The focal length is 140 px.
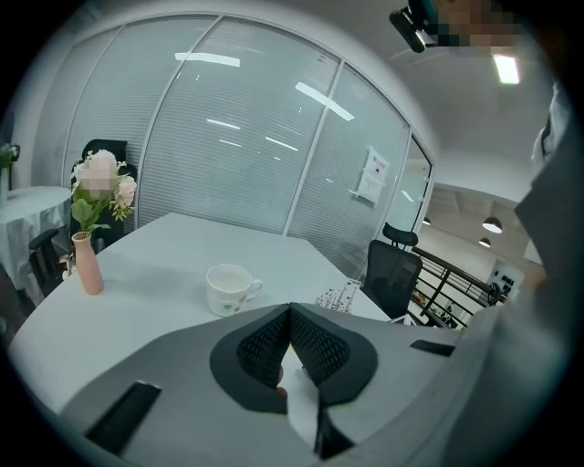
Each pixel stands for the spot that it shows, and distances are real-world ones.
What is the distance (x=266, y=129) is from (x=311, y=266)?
886mm

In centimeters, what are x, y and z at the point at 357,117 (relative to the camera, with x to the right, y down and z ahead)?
(55.2, -99.9, 90.2)

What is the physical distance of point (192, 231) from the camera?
0.592 metres

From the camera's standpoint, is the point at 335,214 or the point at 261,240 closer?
the point at 261,240

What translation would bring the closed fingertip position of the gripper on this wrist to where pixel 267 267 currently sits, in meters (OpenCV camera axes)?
(-0.108, 0.084, 0.429)

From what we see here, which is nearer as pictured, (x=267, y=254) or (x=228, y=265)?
(x=228, y=265)

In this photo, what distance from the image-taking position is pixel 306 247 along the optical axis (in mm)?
917

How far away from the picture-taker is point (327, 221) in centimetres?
114.5

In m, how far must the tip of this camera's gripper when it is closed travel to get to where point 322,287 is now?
0.454

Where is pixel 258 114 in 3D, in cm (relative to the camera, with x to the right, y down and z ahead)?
(-21.8, -77.0, 70.8)

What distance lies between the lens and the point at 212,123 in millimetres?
643

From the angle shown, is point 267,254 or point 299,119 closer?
point 267,254

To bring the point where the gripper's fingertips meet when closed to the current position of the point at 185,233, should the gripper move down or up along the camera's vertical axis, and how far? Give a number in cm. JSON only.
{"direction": "up", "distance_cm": 5.2}

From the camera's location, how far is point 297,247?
0.870m

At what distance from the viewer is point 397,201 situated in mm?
1414

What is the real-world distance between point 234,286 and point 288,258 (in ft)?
1.238

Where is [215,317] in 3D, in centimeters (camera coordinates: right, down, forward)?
(-17.2, 18.9, 25.7)

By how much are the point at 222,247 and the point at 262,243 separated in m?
0.240

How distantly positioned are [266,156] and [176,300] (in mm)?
885

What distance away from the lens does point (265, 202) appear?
0.925 meters

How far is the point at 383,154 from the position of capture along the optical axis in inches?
43.52

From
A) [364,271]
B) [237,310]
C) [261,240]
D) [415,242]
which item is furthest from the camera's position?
[364,271]

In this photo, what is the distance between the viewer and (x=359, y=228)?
1308 millimetres

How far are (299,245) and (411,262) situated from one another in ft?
3.151

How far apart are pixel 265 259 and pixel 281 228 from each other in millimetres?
459

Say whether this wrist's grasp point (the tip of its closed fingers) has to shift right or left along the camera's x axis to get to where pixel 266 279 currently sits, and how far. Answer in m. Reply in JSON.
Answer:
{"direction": "left", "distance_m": 0.098}

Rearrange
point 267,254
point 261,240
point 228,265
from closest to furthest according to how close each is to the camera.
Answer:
point 228,265
point 267,254
point 261,240
